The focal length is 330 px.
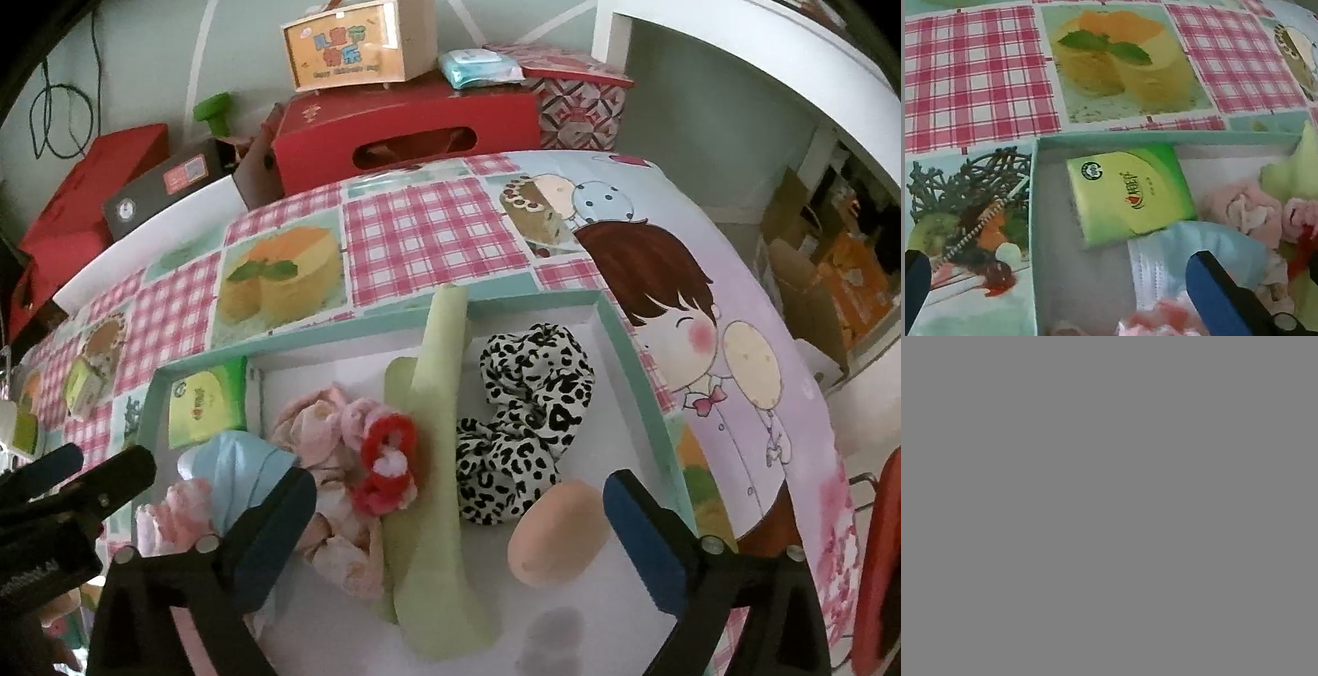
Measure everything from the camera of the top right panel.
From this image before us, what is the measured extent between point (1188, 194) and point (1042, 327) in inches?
3.91

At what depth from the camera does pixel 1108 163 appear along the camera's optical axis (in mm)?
168

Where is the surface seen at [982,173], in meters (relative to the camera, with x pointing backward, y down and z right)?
(-0.175, 0.003, -0.073)

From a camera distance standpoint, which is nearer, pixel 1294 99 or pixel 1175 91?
pixel 1175 91

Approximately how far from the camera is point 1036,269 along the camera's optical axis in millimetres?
138

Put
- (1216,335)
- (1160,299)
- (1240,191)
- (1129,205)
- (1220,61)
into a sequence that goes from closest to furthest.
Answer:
(1216,335) → (1160,299) → (1129,205) → (1240,191) → (1220,61)

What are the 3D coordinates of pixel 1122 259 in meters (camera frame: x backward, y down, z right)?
(-0.172, 0.050, 0.007)

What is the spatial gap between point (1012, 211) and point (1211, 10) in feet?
0.89

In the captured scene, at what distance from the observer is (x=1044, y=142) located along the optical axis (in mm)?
162

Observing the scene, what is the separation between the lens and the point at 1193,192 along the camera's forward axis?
19.9 cm

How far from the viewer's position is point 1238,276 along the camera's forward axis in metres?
0.15

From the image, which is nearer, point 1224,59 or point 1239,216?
point 1239,216

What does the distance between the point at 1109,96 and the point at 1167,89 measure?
4.6 centimetres

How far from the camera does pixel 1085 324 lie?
0.15 m

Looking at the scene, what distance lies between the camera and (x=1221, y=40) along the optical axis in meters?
0.28

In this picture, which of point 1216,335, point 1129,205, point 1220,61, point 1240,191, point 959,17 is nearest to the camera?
point 1216,335

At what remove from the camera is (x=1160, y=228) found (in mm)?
162

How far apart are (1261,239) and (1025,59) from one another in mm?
191

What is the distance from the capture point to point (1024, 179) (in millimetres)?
180

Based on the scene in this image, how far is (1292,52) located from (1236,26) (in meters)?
0.08

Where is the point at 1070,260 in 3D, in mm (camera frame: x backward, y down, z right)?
(-166, 49, -21)

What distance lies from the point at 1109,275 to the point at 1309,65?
0.32m

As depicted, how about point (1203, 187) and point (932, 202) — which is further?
point (1203, 187)
